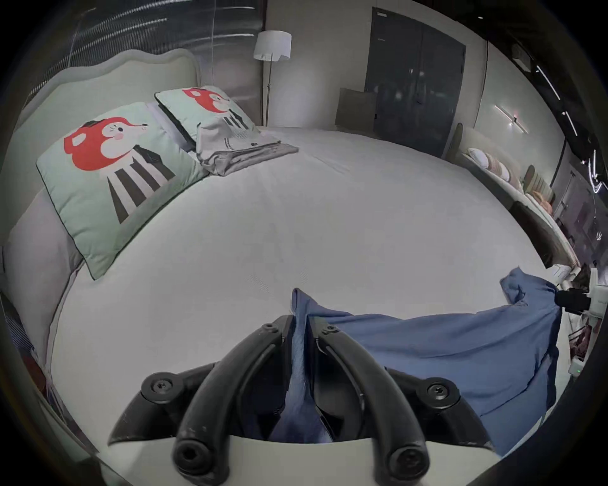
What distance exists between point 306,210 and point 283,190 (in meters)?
0.090

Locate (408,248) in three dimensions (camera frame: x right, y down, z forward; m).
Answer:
(0.193, 0.011, 0.300)

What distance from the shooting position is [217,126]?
501 mm

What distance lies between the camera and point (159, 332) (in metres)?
0.169

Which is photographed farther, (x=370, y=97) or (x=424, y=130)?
(x=424, y=130)

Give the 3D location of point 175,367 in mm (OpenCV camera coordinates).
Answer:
(-154, 149, 144)

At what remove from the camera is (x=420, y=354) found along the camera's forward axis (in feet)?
0.463

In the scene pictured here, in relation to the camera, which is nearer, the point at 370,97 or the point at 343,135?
the point at 343,135

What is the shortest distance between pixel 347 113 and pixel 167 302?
1.914m

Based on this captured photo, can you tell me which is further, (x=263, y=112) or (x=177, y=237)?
(x=263, y=112)

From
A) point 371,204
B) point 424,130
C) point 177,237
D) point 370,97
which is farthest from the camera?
point 424,130

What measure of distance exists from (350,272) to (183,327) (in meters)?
0.245

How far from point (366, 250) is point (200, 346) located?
0.282 metres

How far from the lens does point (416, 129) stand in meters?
1.948

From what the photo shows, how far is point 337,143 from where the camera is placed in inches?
29.08

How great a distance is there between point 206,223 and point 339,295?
0.895 ft

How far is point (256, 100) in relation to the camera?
175.3cm

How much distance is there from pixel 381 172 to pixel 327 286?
1.547 feet

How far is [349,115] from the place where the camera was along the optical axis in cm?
143.0

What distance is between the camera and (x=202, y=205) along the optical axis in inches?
13.87

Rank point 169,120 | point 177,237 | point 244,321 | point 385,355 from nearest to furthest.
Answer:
point 385,355 < point 244,321 < point 177,237 < point 169,120

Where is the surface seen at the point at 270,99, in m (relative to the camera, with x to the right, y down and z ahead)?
(-0.452, -1.938, 1.910)

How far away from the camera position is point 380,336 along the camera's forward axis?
159mm
